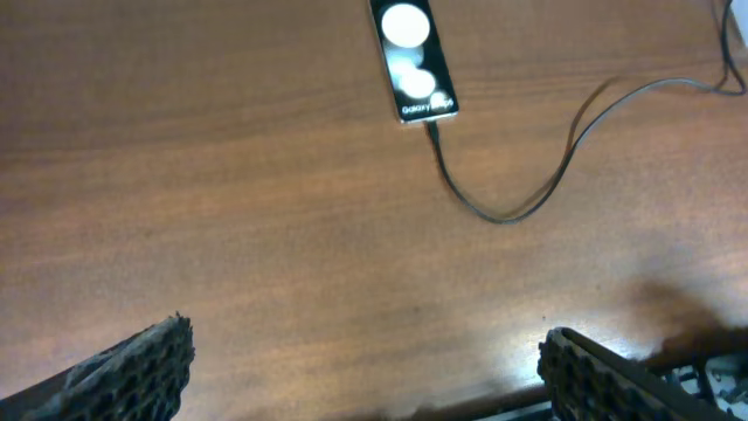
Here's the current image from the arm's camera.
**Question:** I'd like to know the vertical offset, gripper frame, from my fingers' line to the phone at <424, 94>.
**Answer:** 0.003m up

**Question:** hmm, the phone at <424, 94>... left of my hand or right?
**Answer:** Right

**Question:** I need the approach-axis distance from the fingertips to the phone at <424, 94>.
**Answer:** Approximately 0.371m

